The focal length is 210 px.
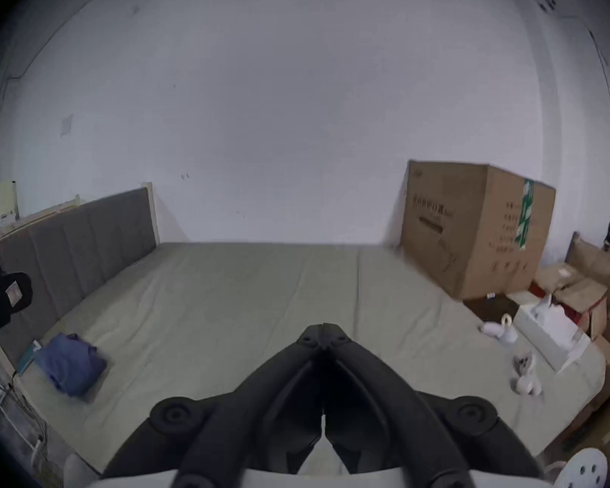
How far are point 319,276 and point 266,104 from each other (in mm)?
881

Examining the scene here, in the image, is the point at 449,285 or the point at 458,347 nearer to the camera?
the point at 458,347

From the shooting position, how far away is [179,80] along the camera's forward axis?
84.9 centimetres

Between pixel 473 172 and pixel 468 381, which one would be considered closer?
pixel 468 381

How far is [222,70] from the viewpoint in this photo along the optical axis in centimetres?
84.6

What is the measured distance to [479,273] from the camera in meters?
0.597

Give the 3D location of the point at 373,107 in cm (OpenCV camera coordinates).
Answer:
(34.4, -70.8, 92.8)

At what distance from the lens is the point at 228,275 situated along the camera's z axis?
32.38 inches

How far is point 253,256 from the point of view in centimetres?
101.4

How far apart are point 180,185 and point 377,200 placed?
3.660 feet

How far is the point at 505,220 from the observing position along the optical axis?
0.521 metres

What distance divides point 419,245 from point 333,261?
440mm

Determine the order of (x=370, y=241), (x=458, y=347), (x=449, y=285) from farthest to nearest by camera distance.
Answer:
(x=370, y=241) → (x=449, y=285) → (x=458, y=347)

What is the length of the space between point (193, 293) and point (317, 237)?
71.1 cm

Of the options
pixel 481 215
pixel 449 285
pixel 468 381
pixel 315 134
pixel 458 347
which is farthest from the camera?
pixel 315 134

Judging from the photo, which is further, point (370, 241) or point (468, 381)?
point (370, 241)

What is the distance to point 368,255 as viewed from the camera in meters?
1.038

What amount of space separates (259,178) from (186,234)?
1.863 feet

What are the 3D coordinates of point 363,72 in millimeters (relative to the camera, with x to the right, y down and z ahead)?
(289, -899, 852)

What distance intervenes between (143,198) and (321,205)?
102.3 cm

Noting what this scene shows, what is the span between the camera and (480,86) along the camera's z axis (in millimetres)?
780

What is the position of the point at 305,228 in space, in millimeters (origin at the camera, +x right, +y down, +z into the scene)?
(0, -82, 1164)

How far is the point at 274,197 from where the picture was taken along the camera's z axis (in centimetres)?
110.5
